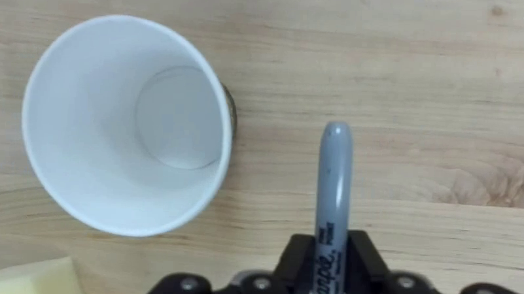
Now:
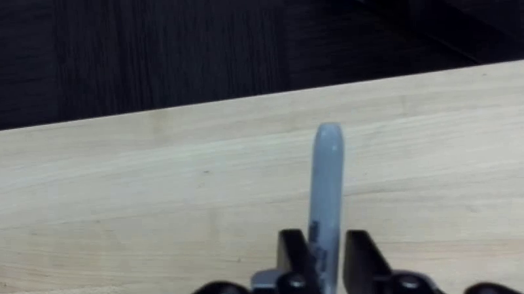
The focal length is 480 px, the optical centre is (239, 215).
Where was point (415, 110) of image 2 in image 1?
out of view
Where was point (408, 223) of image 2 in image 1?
[299, 9]
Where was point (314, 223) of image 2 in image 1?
moved
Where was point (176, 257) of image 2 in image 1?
[65, 19]
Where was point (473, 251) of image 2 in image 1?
[356, 46]
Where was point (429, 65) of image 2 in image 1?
out of view
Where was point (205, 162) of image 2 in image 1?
out of view
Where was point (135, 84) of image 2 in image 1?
out of view
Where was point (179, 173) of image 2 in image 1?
out of view
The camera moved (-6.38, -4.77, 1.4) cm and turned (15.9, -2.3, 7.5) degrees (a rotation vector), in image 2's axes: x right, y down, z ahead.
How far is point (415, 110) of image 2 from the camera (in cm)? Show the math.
Match in image 1: out of view, so can't triangulate
Depth by eye: about 28.1 cm
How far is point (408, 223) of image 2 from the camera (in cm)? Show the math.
Match in image 1: (299, 9)
Lens distortion: small
Corrected for the turn = (299, 9) rotated by (-15.9, 2.3, -7.5) degrees = (296, 146)
Parallax in x = 296 - 408 = -112 px
Pixels from centre = 296 - 239 = 57 px
Depth = (focal length * move right - pixels from centre * move ahead) / parallax = (480 * (-6.38) - 57 * 1.4) / (-112) = (-3062.4 - 79.8) / (-112) = -3142.2 / (-112) = 28.1 cm
